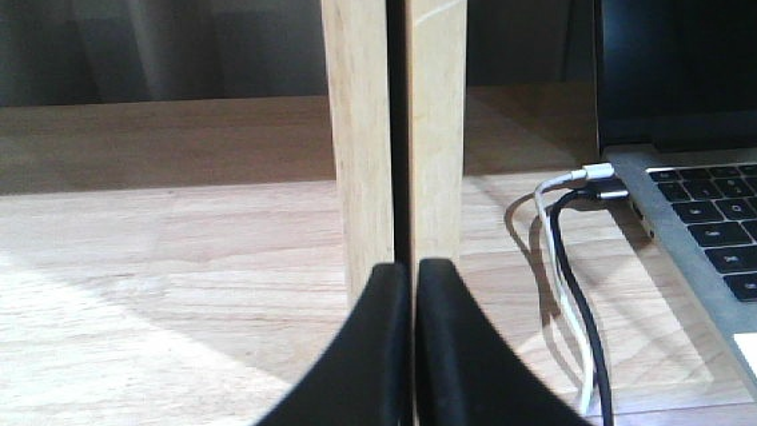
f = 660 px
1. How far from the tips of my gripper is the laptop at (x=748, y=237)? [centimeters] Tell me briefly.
28.7 centimeters in a straight line.
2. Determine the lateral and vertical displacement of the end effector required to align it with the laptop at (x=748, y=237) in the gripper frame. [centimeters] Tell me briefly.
Move 17.9 centimeters to the right and 10.2 centimeters down.
